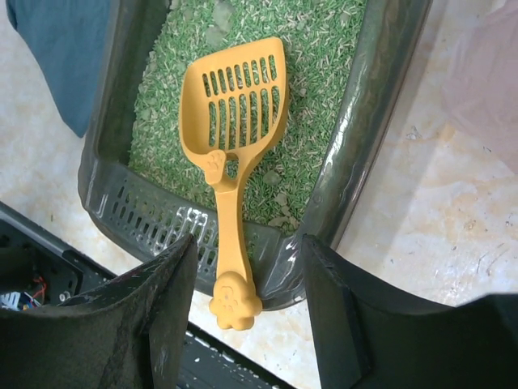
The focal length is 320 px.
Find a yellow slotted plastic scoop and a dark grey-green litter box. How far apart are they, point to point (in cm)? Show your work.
Yellow slotted plastic scoop: at (235, 89), depth ≈ 29.6 cm
Dark grey-green litter box: at (142, 216), depth ≈ 28.6 cm
Gap in the image plane ≈ 14.4 cm
Depth gap = 29.6 - 28.6 = 1.0 cm
Distance = √(gap in the image plane² + depth gap²) = √(14.4² + 1.0²) = 14.4 cm
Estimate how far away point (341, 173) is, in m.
0.218
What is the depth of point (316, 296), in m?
0.113
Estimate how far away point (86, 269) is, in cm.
41.5
